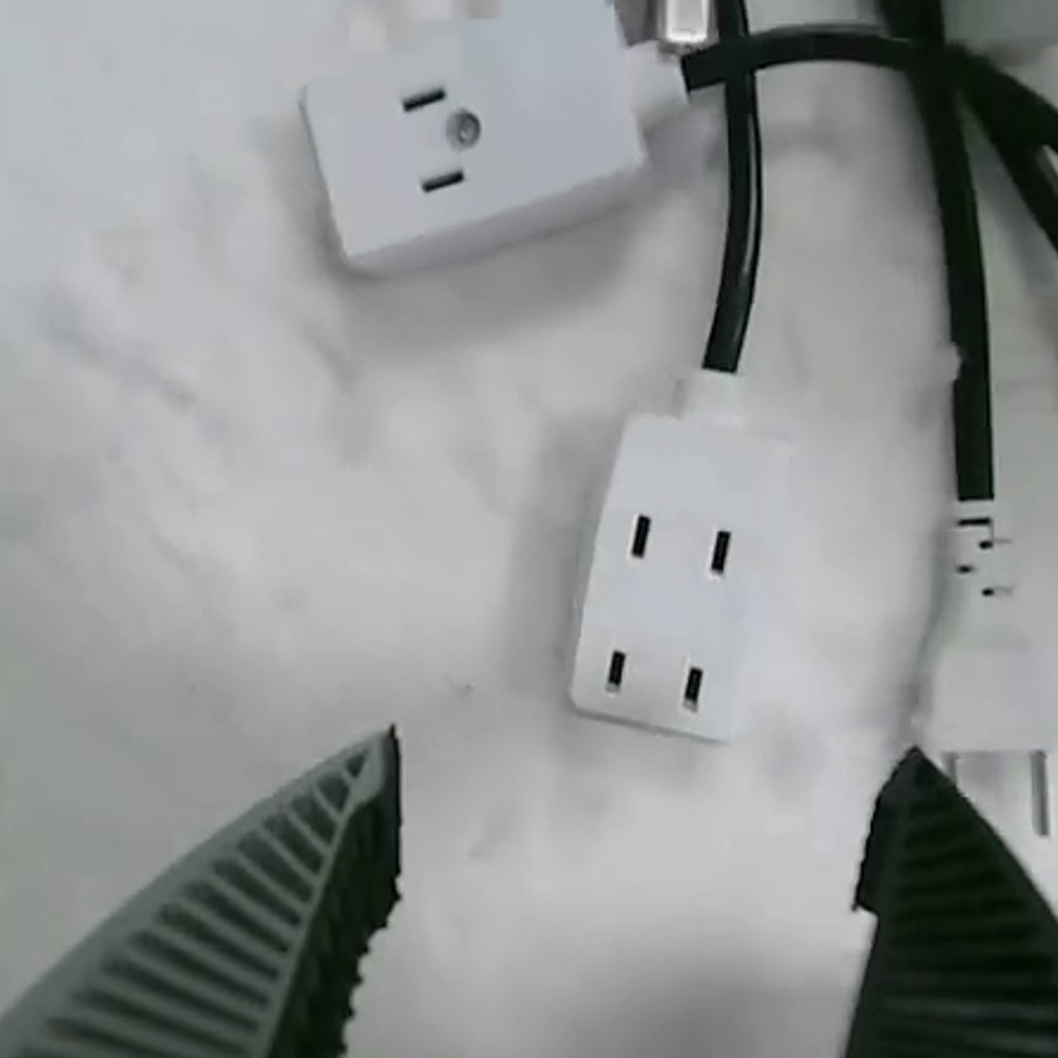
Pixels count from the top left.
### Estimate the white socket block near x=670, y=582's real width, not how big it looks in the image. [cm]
2.4 cm.

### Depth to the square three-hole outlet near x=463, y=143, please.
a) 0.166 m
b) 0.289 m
a

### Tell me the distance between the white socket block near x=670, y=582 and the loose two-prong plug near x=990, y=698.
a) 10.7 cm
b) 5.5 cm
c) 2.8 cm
b

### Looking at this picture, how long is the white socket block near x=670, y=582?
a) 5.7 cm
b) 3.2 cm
a

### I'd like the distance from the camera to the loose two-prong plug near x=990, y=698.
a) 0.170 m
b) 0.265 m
a

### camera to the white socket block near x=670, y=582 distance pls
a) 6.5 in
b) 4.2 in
a

